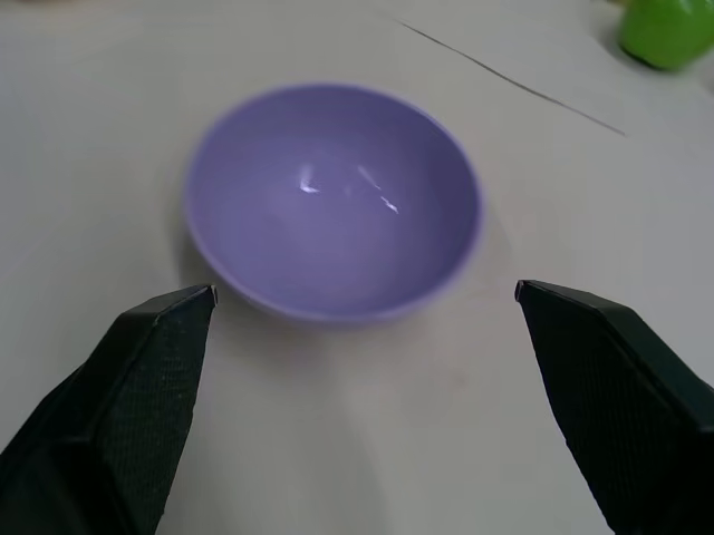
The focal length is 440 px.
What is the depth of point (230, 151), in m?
0.21
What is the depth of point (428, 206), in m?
0.24
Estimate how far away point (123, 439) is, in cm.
6.1
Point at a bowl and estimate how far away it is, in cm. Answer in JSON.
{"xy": [333, 200], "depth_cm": 24.9}
